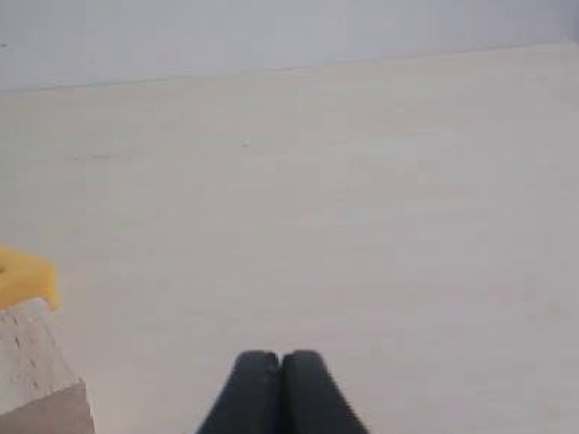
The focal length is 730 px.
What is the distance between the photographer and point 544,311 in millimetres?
414

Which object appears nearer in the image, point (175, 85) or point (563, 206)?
point (563, 206)

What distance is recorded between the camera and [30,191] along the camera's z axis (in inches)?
20.58

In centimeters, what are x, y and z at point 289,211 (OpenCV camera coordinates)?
(0.0, -0.4, 49.8)

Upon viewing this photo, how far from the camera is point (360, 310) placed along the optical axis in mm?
416

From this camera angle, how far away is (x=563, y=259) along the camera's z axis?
17.79 inches

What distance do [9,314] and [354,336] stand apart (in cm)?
17.7

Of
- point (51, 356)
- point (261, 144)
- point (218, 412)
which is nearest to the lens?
point (218, 412)

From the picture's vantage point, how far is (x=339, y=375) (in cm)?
37.5

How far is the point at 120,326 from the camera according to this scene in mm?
405

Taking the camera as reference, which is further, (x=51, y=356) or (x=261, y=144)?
(x=261, y=144)

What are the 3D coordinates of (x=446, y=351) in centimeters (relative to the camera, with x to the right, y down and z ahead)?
(8.3, 7.1, 39.0)

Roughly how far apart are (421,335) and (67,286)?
8.18 inches

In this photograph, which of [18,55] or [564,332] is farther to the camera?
[18,55]

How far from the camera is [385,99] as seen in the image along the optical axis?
2.096 ft

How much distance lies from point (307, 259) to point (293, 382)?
35.1 centimetres

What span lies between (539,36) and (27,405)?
1.983 feet

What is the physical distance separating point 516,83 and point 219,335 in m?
0.404

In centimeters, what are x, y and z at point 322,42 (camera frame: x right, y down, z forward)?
(3.0, -16.4, 68.0)

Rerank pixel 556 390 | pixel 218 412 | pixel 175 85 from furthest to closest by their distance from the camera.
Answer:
pixel 175 85, pixel 556 390, pixel 218 412

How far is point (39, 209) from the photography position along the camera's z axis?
1.650ft

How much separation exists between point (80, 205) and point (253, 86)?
224 millimetres

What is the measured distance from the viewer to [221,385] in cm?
37.1
